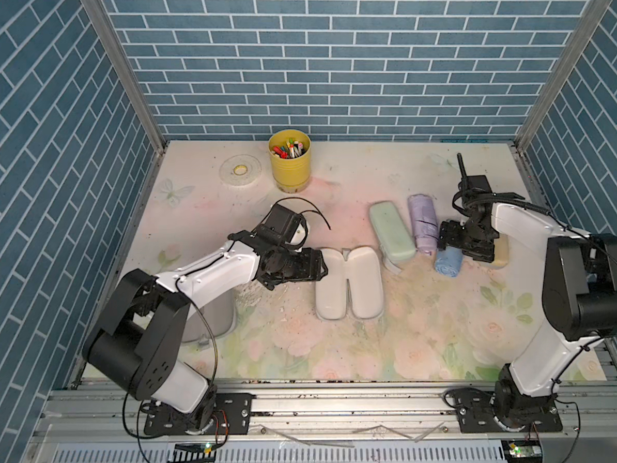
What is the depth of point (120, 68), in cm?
102.5
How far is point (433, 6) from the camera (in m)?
0.93
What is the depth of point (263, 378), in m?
0.81
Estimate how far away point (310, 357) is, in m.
0.82
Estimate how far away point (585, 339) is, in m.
0.52
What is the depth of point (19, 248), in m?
0.70
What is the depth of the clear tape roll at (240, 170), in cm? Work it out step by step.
Opposite edges: (222, 161), (258, 179)
True size ~ 12.8 cm
Apparent size = sqrt((258 - 222)**2 + (179 - 161)**2) = 40 px
Focal length ~ 380 px
Depth = focal length * true size / apparent size = 380 * 12.8 / 40 = 121.6 cm
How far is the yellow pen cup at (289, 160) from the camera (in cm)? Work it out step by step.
Opposite edges: (289, 128), (289, 193)
True size ~ 18.3 cm
Apparent size = 193 - 128 = 65 px
Depth = focal length * true size / apparent size = 380 * 18.3 / 65 = 107.0 cm
